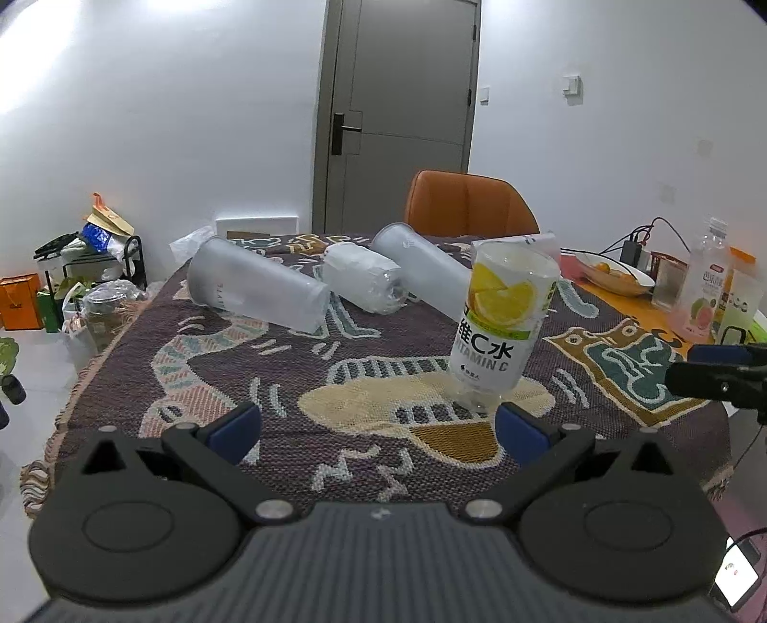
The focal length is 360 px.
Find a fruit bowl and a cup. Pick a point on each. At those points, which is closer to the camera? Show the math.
Fruit bowl: at (624, 286), depth ≈ 59.5 cm
Cup: at (230, 278), depth ≈ 35.5 cm
Depths: 35.5 < 59.5
Answer: cup
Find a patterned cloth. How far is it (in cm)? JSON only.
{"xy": [363, 420], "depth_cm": 25.9}
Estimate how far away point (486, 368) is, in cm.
25.1
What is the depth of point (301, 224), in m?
1.840
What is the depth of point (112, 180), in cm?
142.2
